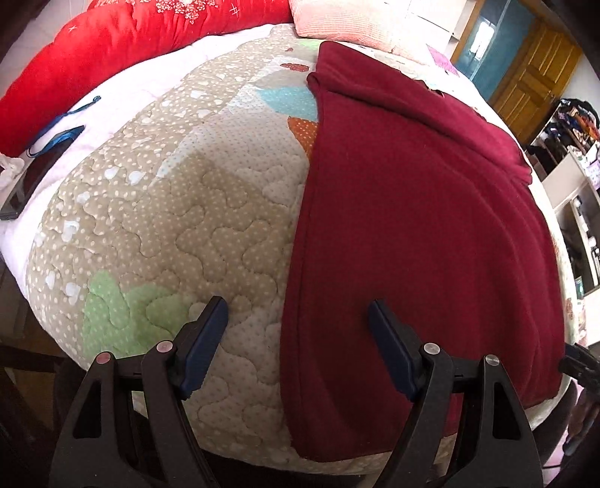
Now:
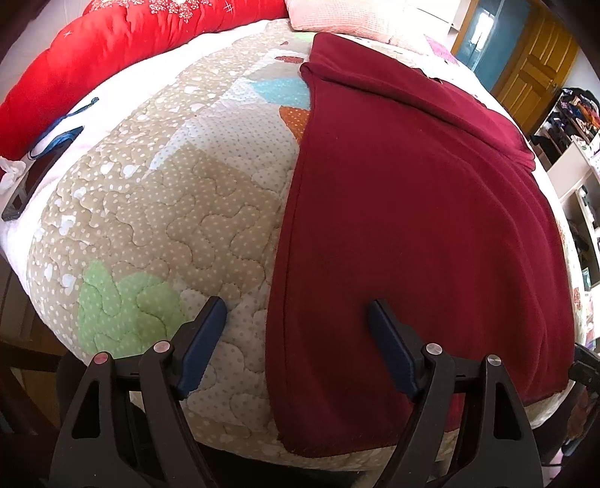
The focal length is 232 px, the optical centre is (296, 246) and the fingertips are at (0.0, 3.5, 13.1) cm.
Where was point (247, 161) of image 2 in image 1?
[257, 174]
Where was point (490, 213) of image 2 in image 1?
[487, 225]
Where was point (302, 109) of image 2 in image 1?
[310, 120]
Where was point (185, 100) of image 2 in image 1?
[192, 105]
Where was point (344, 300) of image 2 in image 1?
[351, 313]
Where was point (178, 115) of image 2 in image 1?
[184, 120]
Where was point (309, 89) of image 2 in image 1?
[316, 99]
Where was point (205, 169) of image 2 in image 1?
[214, 179]
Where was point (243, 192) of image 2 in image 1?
[254, 205]
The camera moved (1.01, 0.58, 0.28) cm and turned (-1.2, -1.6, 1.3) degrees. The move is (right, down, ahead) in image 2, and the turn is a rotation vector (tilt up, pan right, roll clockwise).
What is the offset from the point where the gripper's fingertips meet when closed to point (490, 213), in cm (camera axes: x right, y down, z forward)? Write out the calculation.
In image 1: (487, 225)
Lens distortion: too large to triangulate
Depth by eye ≈ 15.0 cm
Right of the camera ≈ 17.2 cm
Down from the camera ≈ -2.9 cm
Offset = (right, down, depth) - fingertips = (17.2, -2.9, 15.0) - (0.0, 3.5, 13.1) = (17.2, -6.4, 1.9) cm
Between the fingers? no
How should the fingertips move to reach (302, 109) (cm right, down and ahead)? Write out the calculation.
In image 1: (310, 120)
Lens distortion: significant, but it mostly cancels in the depth
Corrected for the turn = (310, 120) rotated by (1.2, 1.6, -1.3) degrees = (314, 113)
Shift in x = 314 - 302 = 12 px
Pixels from centre = 314 - 296 = 18 px
Depth = (focal length * move right - pixels from centre * move ahead) / shift = (232 * 1.01 - 18 * 0.28) / 12 = (234.32 - 5.04) / 12 = 229.28 / 12 = 19.1 cm
Right of the camera ≈ 0.5 cm
Down from the camera ≈ -12.9 cm
Offset = (right, down, depth) - fingertips = (0.5, -12.9, 19.1) - (0.0, 3.5, 13.1) = (0.5, -16.4, 6.0) cm
Between the fingers? no
